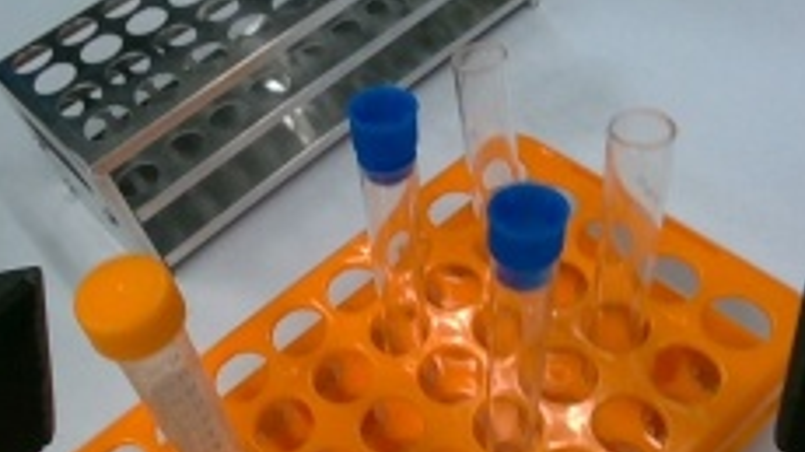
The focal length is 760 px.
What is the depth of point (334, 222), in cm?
33.2
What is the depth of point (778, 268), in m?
0.27
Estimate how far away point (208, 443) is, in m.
0.19
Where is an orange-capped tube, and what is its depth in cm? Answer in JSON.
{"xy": [127, 303], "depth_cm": 15.2}
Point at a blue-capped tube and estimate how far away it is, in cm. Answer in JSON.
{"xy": [530, 208], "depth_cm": 15.1}
